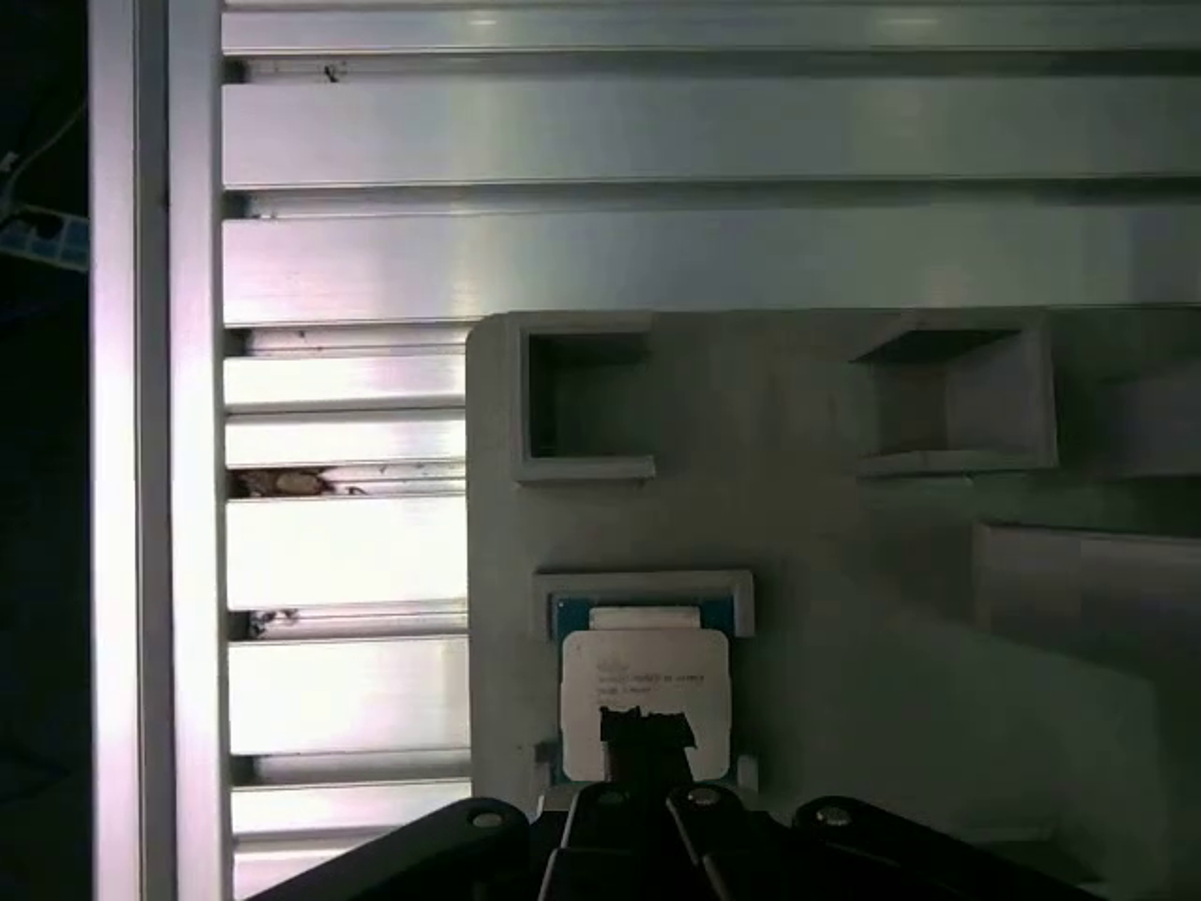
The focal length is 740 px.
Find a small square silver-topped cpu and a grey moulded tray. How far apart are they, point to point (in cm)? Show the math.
Small square silver-topped cpu: at (661, 671), depth ≈ 18.9 cm
Grey moulded tray: at (961, 383), depth ≈ 20.0 cm
Difference in the image plane ≈ 11.1 cm
Depth difference = 20.0 - 18.9 = 1.1 cm
Straight-line distance = sqrt(difference in the image plane^2 + depth difference^2) = sqrt(11.1^2 + 1.1^2) = 11.2 cm
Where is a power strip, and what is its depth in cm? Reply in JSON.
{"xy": [64, 252], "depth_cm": 99.3}
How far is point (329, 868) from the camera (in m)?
0.093
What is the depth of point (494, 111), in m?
0.214
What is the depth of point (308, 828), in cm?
20.5
